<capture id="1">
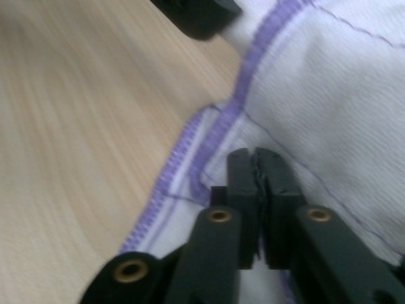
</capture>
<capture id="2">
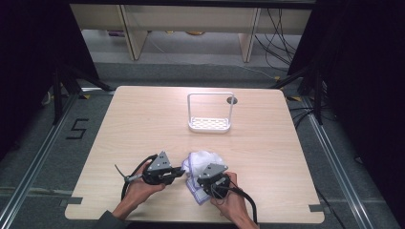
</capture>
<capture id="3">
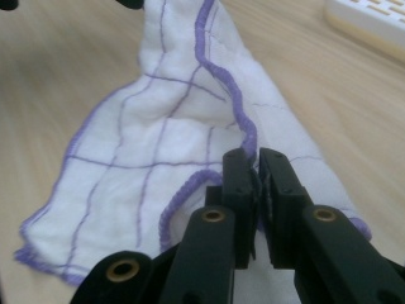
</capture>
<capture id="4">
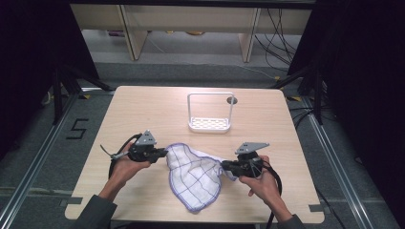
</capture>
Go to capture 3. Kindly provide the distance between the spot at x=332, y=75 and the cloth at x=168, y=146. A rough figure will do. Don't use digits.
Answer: One hundred forty-five millimetres.
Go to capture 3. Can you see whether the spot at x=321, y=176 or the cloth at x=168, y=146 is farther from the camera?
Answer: The cloth at x=168, y=146.
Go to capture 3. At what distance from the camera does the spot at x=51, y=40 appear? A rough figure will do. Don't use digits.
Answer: Three hundred thirty-six millimetres.
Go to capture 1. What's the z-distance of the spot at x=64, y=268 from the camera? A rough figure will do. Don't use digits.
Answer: One hundred sixteen millimetres.
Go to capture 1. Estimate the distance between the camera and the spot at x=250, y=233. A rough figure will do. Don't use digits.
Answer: Seventy-seven millimetres.
